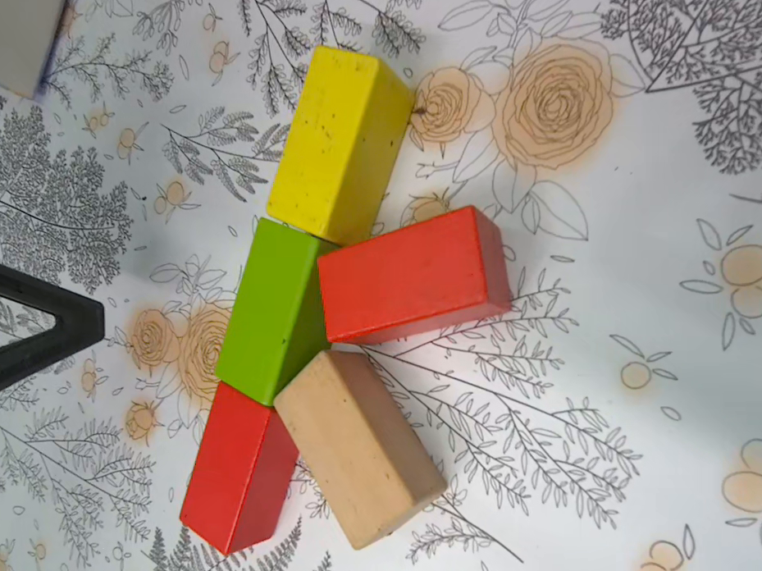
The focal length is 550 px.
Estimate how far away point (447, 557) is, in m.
0.201
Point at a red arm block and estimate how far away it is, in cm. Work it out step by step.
Position in the image: (420, 279)
Edges: (400, 229), (424, 330)
Apparent size = √((424 - 400)² + (330 - 229)²) = 104 px
True size ≈ 3.2 cm
Distance from the camera = focal length · true size / apparent size = 550 · 3.2 / 104 = 16.9 cm
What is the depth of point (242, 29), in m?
0.253
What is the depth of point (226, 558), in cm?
24.8
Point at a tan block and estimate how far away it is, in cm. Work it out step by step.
Position in the image: (371, 467)
Edges: (306, 366), (404, 522)
Apparent size = √((404 - 306)² + (522 - 366)²) = 184 px
True size ≈ 6.1 cm
Distance from the camera = focal length · true size / apparent size = 550 · 6.1 / 184 = 18.2 cm
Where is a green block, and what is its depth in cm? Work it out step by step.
Position in the image: (273, 340)
Edges: (259, 402), (306, 233)
Apparent size = √((306 - 259)² + (402 - 233)²) = 175 px
True size ≈ 6.1 cm
Distance from the camera = focal length · true size / apparent size = 550 · 6.1 / 175 = 19.2 cm
